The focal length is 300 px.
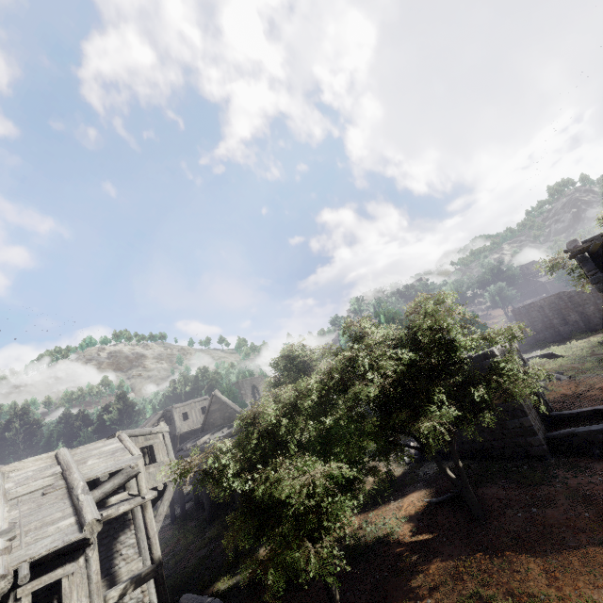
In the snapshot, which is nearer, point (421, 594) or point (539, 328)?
point (421, 594)

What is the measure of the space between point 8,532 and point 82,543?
2.20 metres

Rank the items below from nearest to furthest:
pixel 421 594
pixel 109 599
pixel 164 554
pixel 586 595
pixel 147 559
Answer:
pixel 586 595 → pixel 421 594 → pixel 109 599 → pixel 147 559 → pixel 164 554

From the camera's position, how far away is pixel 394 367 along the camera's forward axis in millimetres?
10109

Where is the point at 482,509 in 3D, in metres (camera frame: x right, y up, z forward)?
(6.75, -7.74, 11.23)

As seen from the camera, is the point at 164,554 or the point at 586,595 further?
the point at 164,554

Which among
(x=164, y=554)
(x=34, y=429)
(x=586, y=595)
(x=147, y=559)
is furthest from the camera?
(x=34, y=429)

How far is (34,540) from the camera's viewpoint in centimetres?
945

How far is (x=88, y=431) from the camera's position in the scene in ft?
242

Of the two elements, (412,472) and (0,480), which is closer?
(0,480)

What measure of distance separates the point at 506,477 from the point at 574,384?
14.8m

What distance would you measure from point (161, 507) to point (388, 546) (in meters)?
11.5

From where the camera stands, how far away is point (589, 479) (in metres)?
11.2

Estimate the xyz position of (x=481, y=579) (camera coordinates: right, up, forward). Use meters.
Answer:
(5.18, -7.99, 8.65)

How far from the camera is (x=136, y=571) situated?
13.9 meters

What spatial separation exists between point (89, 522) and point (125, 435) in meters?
6.15

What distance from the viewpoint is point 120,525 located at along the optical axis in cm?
1424

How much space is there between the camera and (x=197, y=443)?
24.2 m

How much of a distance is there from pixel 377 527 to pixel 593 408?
1298 centimetres

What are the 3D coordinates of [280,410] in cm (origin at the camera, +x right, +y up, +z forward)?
(-68, -348, 964)

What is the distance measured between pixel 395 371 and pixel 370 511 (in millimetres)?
9513

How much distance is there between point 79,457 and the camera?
13.8 metres

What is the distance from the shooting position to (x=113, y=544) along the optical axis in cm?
1386
